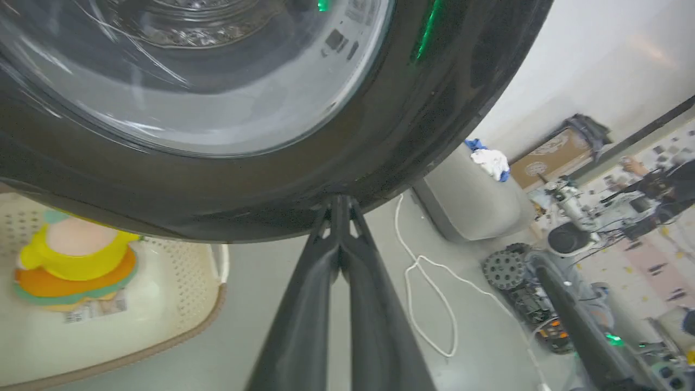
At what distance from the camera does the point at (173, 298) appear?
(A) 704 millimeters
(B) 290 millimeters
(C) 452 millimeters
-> (C) 452 millimeters
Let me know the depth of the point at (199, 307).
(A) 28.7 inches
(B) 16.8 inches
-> (B) 16.8 inches
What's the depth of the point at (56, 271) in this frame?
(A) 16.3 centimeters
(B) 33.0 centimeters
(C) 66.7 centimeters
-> (B) 33.0 centimeters
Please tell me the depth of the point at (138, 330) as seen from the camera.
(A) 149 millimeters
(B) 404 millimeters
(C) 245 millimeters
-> (B) 404 millimeters
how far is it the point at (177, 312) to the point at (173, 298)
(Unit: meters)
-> 0.024 meters
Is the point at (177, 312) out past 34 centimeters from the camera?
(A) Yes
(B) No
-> (A) Yes
